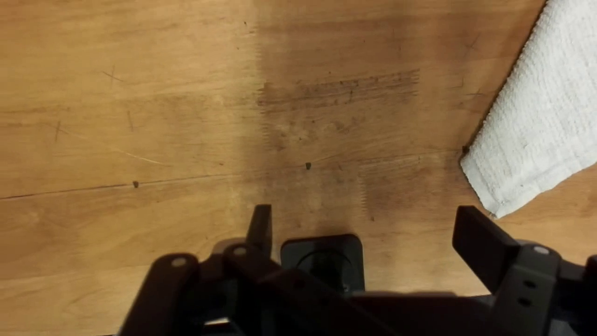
Prompt: How long would a straight line from the surface at (150, 287) to the surface at (165, 18) be in mm? A rough figure will do. Digits only.
Response: 242

Prompt: How long would a straight line from the surface at (294, 300) to the surface at (126, 255) be in mm? A rough figure will do. Digits only.
Response: 288

Prompt: How long would a straight line from the surface at (350, 278) to the surface at (301, 292) be in mm? A rough figure will do. Digits only.
Response: 244

Prompt: what depth is the surface at (301, 292) at
Use mm. A rough figure will do. Digits only.
Response: 87

Prompt: is the surface at (165, 18) behind the surface at (571, 278) depth-wise
Response: yep

Prompt: distance from camera to the surface at (126, 255) in mm? A rough figure will do. Digits only.
Response: 319

Prompt: i need the depth for the surface at (294, 300)
Use mm. A rough figure will do. Digits only.
Response: 84

Prompt: The surface at (350, 278) vs the surface at (150, 287), which is nearer the lens?
Response: surface at (150, 287)

